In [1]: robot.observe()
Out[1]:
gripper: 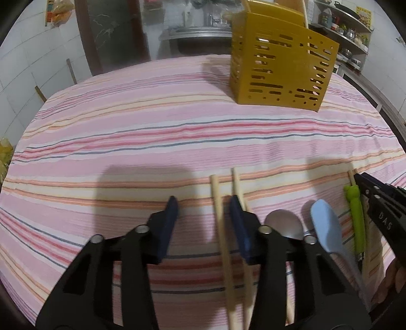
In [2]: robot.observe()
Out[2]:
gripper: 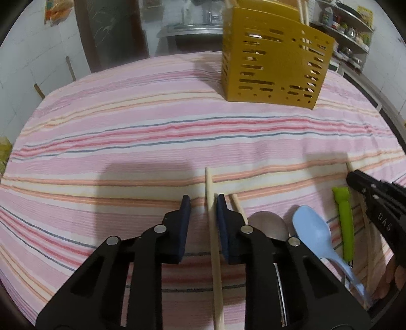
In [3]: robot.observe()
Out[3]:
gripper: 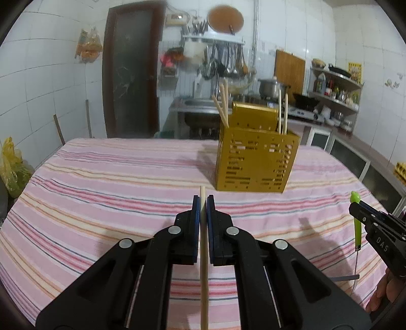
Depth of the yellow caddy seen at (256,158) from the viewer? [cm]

27.4

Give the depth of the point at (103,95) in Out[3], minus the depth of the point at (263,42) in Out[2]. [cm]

121.6

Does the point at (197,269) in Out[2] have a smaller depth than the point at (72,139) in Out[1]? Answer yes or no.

yes

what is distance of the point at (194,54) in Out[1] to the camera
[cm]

86.3

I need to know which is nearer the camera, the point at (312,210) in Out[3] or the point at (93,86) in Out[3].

point at (312,210) in Out[3]

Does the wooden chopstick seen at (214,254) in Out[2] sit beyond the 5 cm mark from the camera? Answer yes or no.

yes

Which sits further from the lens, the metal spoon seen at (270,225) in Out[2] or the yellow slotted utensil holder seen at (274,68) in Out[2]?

yellow slotted utensil holder

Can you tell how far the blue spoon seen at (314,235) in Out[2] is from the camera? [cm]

9.3

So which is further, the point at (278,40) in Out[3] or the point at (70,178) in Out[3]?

point at (278,40) in Out[3]

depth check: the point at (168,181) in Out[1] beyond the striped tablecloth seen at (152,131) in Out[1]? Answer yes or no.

no

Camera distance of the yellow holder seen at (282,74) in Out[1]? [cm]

16.5

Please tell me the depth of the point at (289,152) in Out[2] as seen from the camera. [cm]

14.8

